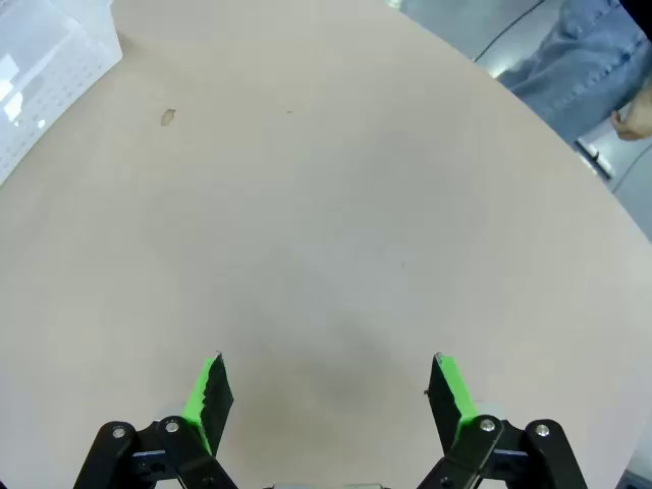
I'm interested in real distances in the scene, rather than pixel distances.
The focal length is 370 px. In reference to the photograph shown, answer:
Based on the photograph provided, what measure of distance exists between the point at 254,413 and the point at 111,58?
0.31 m

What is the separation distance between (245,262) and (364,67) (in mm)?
193

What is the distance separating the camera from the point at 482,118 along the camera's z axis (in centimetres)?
30.0

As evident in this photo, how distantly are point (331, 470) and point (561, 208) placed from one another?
301mm

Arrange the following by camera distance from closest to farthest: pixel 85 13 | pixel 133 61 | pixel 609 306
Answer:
pixel 85 13 → pixel 133 61 → pixel 609 306

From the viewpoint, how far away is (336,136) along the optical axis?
27.5 cm

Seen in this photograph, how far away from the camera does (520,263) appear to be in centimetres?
28.1

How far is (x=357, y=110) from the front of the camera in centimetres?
28.1

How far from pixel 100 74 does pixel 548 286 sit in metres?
0.43

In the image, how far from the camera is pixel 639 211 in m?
1.42

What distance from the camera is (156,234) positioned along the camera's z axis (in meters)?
0.24

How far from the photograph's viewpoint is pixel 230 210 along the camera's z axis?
253 mm

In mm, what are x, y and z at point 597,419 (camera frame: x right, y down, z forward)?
(266, 161, 270)

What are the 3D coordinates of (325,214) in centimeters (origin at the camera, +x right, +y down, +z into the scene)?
(-0.2, -3.0, 26.3)

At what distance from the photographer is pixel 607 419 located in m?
0.27

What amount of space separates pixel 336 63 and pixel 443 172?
130mm

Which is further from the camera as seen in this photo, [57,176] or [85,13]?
[57,176]

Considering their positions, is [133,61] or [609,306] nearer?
[133,61]

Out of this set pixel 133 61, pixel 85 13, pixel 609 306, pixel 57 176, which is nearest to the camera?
pixel 85 13

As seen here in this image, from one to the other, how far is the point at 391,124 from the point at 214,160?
0.14 metres

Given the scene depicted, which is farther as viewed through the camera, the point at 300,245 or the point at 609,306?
the point at 609,306

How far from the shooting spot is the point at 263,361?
23.9cm

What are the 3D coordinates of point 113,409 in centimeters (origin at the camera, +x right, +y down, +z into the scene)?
(-15.2, 10.8, 21.6)
